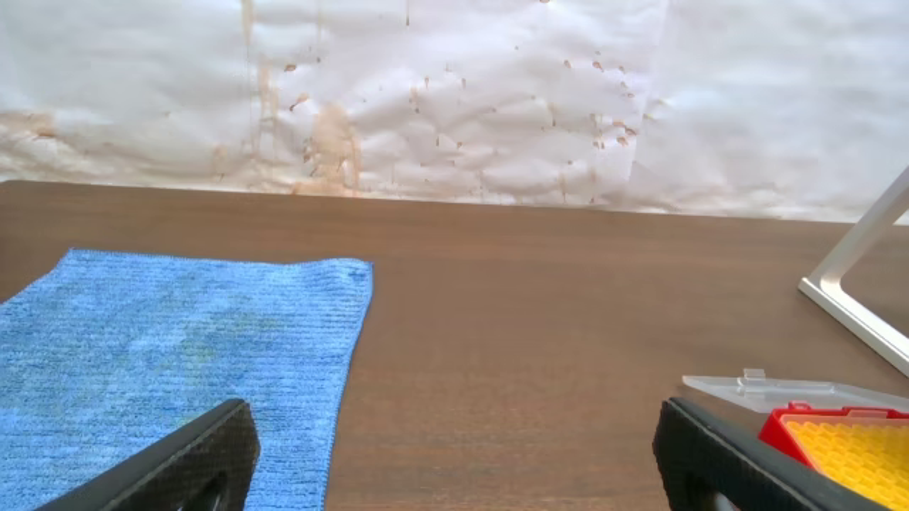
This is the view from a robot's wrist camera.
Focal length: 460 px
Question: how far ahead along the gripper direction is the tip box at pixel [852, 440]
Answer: approximately 4.5 inches

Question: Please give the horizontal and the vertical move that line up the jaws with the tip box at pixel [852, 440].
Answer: right: 8.1 inches, then down: 4.6 inches

